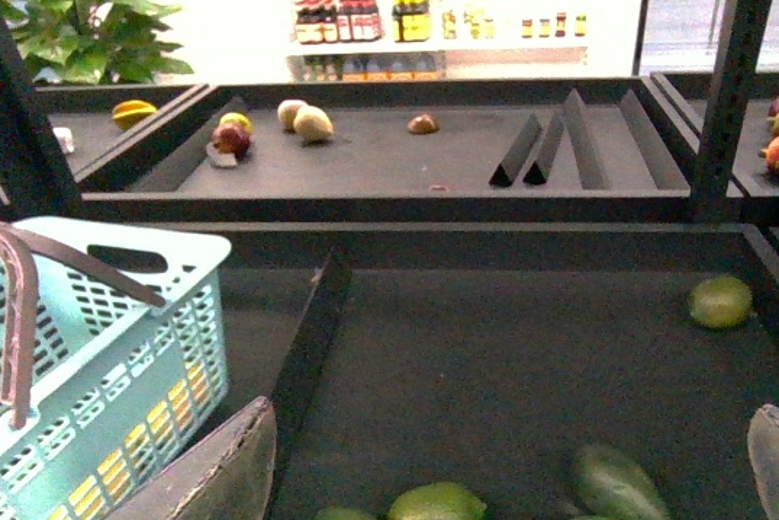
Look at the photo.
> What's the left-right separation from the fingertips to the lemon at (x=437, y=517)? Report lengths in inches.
1.3 in to the left.
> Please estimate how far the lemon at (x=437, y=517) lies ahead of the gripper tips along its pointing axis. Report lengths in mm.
254 mm.
